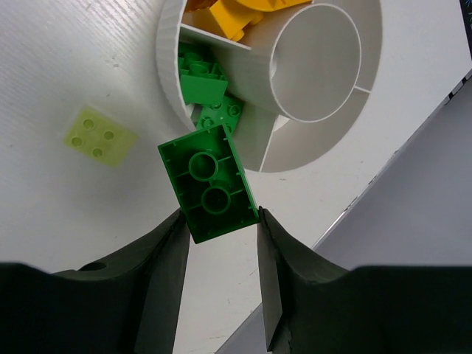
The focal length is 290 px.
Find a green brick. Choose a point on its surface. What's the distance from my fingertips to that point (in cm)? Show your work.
Where the fingertips would meet: at (223, 213), depth ≈ 14.9 cm
Green brick: at (203, 167), depth ≈ 12.7 cm
Ahead = object depth − fingertip depth = 12.7 − 14.9 = -2.2 cm
Right of the fingertips ≈ -0.8 cm
Down from the fingertips ≈ -2.2 cm
Total distance = √(ahead² + right² + down²) = √((-2.2)² + (-0.8)² + (-2.2)²) = 3.2 cm
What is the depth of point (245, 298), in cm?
39.3
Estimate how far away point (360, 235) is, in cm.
43.1
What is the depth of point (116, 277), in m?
0.060
